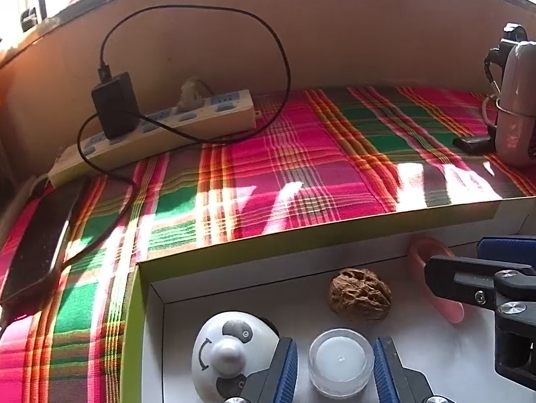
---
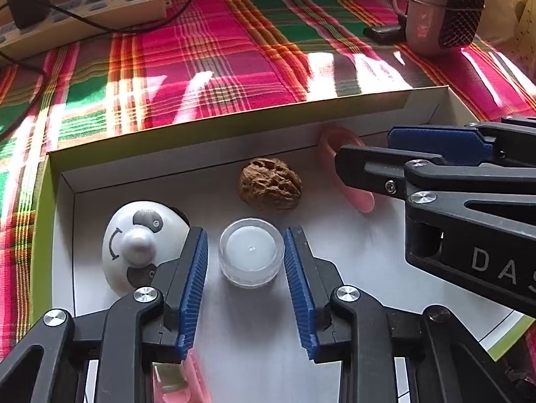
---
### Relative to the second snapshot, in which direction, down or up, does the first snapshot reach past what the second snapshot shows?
up

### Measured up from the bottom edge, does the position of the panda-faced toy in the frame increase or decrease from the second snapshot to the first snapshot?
decrease

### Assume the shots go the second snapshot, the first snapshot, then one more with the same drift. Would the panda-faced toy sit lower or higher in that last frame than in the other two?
lower

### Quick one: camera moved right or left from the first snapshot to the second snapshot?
right

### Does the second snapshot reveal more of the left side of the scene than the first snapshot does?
no

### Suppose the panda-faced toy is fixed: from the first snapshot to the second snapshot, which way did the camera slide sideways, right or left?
right

